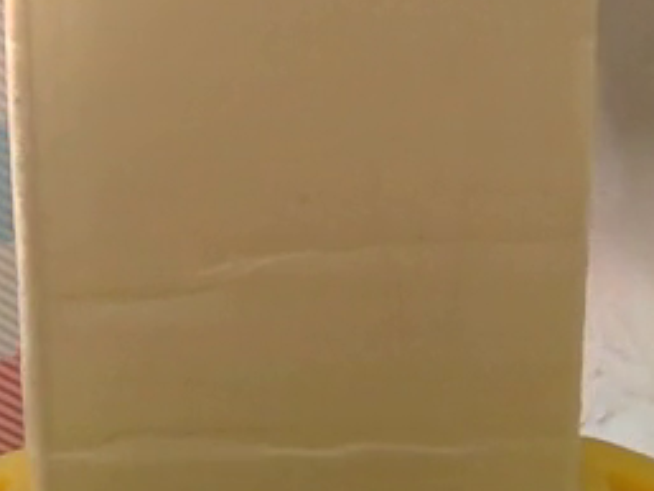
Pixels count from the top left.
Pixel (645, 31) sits 0.174 meters from the camera.
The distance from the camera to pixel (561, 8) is 0.067 meters.
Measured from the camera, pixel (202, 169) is 0.068 meters away.
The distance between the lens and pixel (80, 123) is 0.067 meters.
